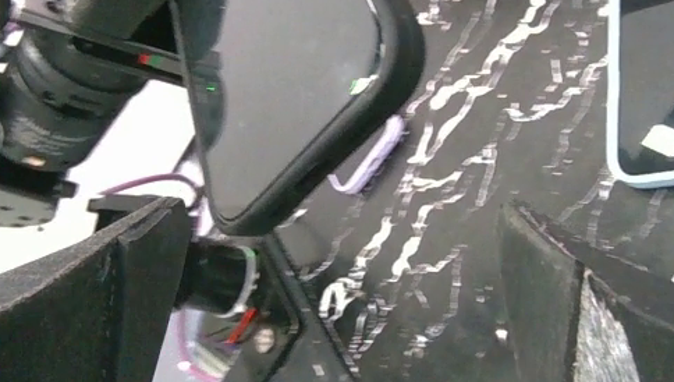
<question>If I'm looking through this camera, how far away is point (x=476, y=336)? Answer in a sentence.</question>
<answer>Along the camera's viewing axis, point (x=476, y=336) is 0.346 meters out.</answer>
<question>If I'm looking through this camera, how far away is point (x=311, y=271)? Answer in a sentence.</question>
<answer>Along the camera's viewing axis, point (x=311, y=271) is 0.497 meters out.</answer>
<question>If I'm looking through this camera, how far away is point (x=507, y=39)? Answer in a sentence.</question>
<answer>Along the camera's viewing axis, point (x=507, y=39) is 0.399 meters out.</answer>
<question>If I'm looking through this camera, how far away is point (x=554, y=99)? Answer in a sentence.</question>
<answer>Along the camera's viewing axis, point (x=554, y=99) is 0.352 meters out.</answer>
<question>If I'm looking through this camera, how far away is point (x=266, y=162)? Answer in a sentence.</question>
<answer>Along the camera's viewing axis, point (x=266, y=162) is 0.141 meters out.</answer>
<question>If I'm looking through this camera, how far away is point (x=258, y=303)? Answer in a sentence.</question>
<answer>Along the camera's viewing axis, point (x=258, y=303) is 0.534 meters out.</answer>
